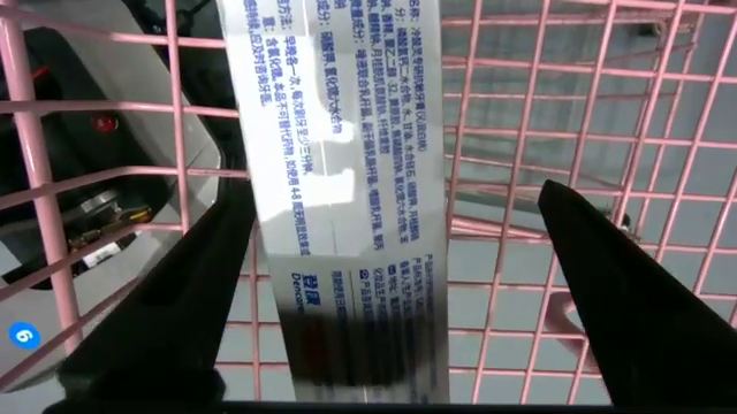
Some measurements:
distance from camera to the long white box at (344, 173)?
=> approximately 7.6 cm
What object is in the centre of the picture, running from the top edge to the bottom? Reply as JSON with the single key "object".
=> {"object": "white box"}
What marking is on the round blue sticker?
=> A white number
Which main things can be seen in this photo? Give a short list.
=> Toothpaste box, pink wire basket, black gripper fingers, blue sticker
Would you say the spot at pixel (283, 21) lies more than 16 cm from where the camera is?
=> nope
